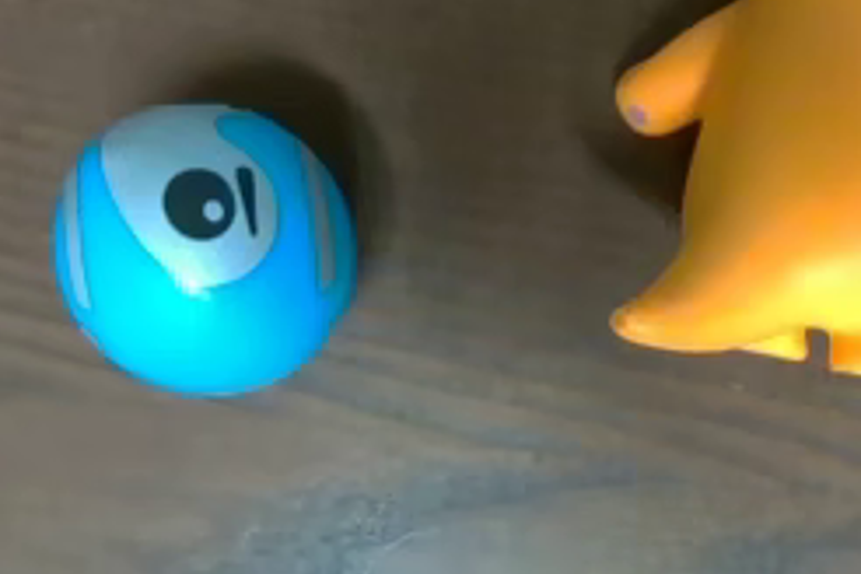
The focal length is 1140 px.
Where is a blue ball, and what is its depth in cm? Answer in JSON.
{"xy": [204, 229], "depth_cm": 20.7}
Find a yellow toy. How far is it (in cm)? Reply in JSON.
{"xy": [855, 85], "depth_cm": 20.9}
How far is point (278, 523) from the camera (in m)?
0.270
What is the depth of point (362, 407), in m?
0.269
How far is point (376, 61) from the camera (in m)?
0.263
